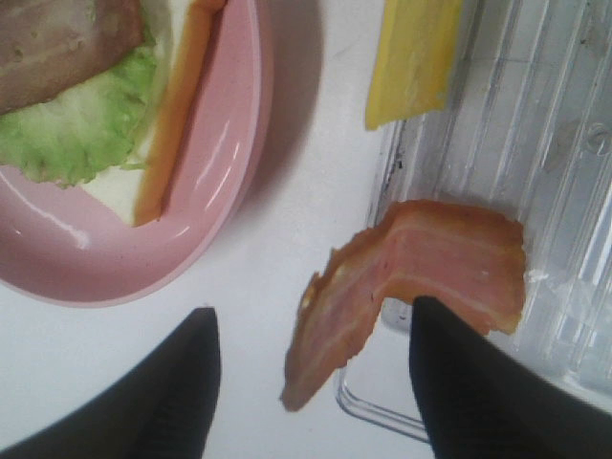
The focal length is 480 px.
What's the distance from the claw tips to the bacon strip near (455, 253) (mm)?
77
